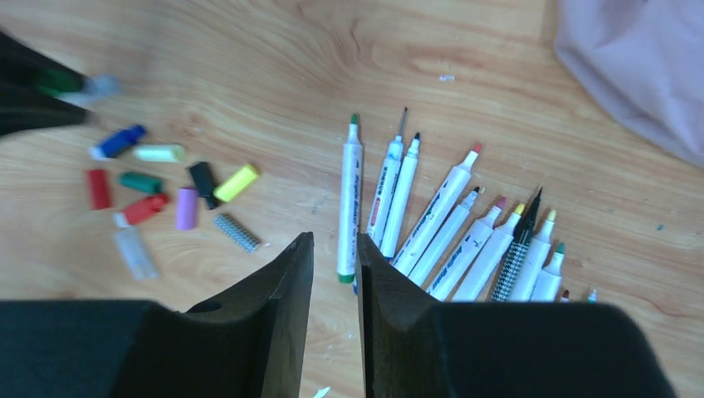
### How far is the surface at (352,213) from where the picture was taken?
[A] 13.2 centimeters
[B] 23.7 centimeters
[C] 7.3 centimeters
[B]

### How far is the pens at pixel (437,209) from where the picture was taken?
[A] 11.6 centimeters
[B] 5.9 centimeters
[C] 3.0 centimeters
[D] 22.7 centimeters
[D]

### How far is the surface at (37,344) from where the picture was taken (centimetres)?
3.2 centimeters

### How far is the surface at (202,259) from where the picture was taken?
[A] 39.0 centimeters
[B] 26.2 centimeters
[B]

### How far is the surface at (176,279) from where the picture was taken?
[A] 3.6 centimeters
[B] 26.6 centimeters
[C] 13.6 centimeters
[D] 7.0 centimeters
[B]

